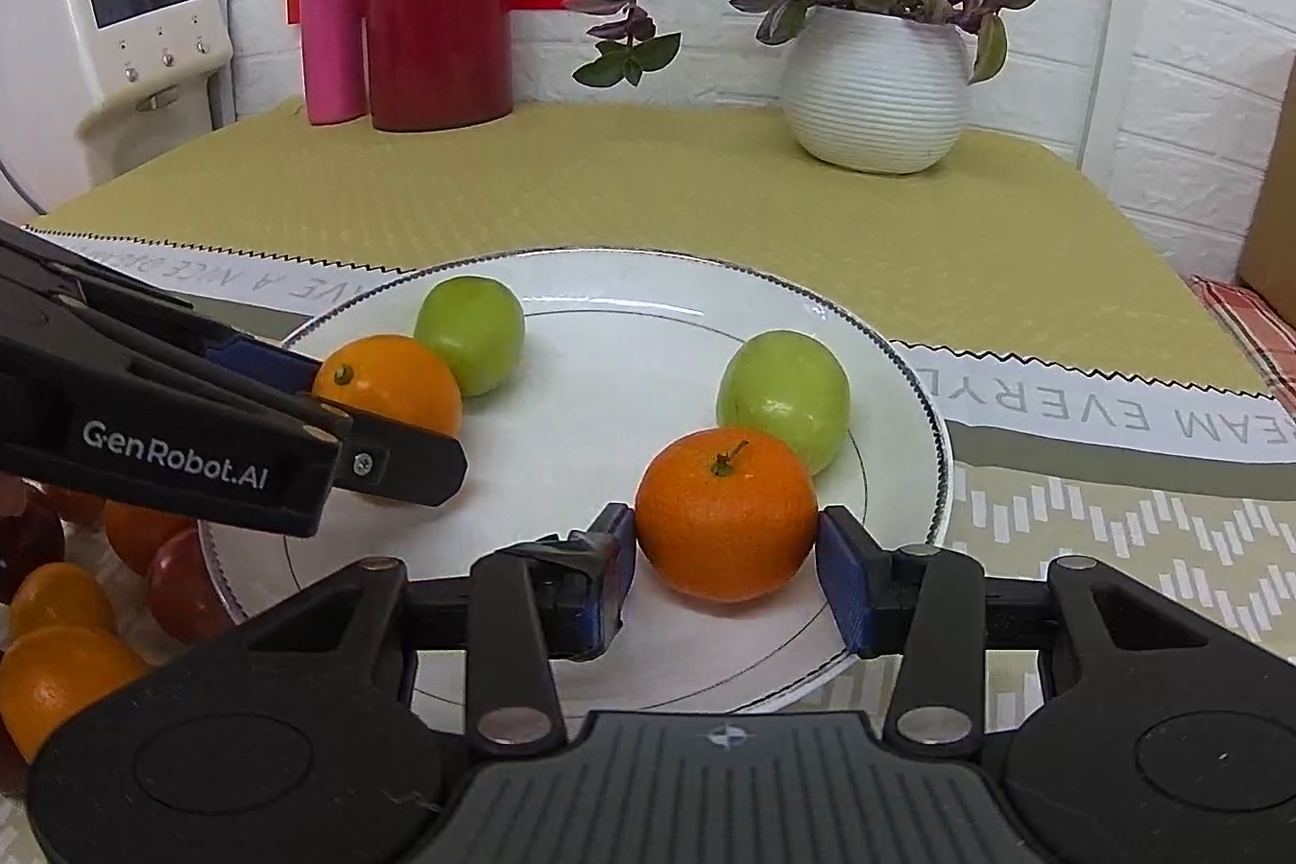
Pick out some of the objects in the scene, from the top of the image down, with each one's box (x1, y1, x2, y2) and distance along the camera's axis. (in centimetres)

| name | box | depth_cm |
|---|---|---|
| white ribbed flower pot | [781, 8, 968, 174] | 44.5 |
| white plate | [204, 249, 951, 730] | 24.7 |
| green apple | [414, 276, 525, 398] | 20.8 |
| green apple | [717, 330, 851, 475] | 18.6 |

